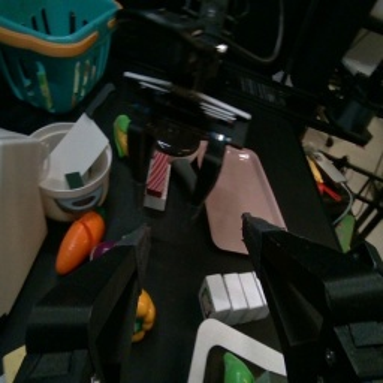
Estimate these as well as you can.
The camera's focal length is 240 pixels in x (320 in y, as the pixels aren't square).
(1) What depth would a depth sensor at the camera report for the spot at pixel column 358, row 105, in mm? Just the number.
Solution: 769
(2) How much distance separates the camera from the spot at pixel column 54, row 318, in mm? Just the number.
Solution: 69
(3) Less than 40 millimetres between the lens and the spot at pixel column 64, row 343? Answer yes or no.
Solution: no
